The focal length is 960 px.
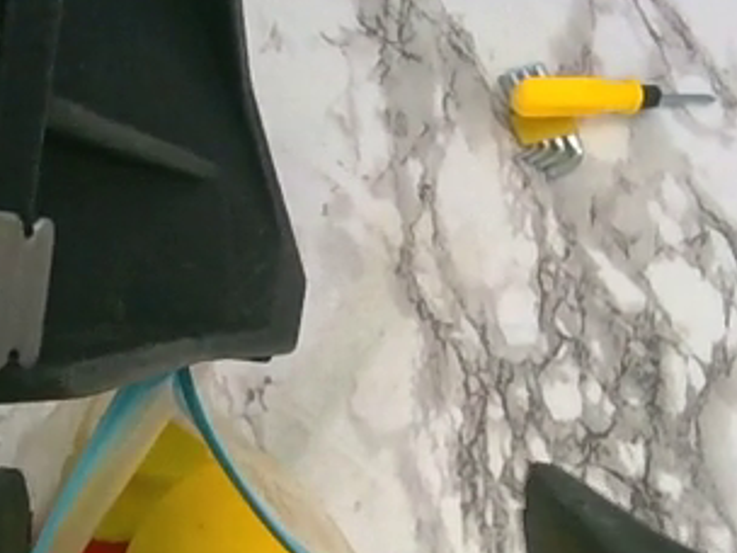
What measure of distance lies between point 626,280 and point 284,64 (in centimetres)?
20.2

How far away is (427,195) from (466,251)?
0.033m

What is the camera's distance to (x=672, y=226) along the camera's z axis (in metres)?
0.517

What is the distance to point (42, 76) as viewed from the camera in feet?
0.246

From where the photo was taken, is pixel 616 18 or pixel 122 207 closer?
pixel 122 207

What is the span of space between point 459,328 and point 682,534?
0.483 ft

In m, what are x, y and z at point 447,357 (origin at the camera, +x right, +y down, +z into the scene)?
(0.036, 0.038, 0.442)

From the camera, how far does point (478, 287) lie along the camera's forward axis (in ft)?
1.512

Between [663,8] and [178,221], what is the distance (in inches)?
20.14

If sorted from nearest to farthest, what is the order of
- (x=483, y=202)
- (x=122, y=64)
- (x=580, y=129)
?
(x=122, y=64)
(x=483, y=202)
(x=580, y=129)

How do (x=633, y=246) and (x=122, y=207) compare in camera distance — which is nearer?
(x=122, y=207)

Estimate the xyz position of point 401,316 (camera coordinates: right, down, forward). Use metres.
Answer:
(0.015, 0.019, 0.440)

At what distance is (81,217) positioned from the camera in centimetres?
10.2

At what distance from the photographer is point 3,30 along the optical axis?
7.1 cm

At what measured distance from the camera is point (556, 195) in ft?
1.626

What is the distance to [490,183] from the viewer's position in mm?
484

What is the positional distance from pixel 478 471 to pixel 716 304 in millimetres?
172

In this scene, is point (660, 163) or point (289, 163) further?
point (660, 163)

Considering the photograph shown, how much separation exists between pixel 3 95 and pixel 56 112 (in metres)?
0.020

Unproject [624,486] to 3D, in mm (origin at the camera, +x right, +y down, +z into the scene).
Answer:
(121, 100, 453)

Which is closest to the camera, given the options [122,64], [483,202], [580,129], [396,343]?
[122,64]

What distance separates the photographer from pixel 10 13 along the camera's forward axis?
0.071m

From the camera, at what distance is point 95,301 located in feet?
0.345
